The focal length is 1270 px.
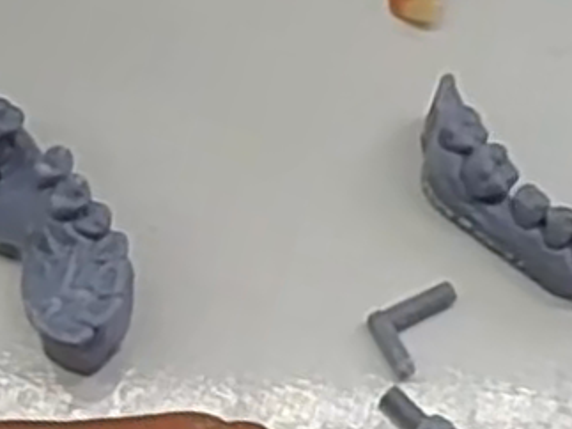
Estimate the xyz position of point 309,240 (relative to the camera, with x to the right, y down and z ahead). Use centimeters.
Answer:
(0.5, 0.6, 29.2)

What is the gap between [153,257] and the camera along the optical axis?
287 mm

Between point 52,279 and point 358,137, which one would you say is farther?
point 358,137

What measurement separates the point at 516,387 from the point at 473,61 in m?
0.08

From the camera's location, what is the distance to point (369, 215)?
295 mm

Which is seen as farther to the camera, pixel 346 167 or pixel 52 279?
pixel 346 167

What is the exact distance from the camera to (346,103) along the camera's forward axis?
1.007 feet

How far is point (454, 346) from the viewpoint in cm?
28.3

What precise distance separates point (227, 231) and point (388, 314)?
1.64 inches

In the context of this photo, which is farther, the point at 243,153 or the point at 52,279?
the point at 243,153

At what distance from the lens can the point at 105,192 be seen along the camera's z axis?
291 millimetres

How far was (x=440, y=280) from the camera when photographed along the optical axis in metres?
0.29

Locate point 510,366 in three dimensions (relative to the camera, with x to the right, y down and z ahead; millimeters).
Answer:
(49, 33, 283)

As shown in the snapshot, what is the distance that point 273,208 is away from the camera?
295 millimetres

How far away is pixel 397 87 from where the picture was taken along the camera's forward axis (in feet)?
1.01

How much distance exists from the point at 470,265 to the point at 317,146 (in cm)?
4.6

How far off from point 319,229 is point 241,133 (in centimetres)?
3.1

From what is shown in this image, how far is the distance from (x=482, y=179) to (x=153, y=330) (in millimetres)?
80

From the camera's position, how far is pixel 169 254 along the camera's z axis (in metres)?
0.29

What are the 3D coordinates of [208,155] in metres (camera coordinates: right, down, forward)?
(-0.019, -0.014, 0.300)

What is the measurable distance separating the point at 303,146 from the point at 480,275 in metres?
0.05
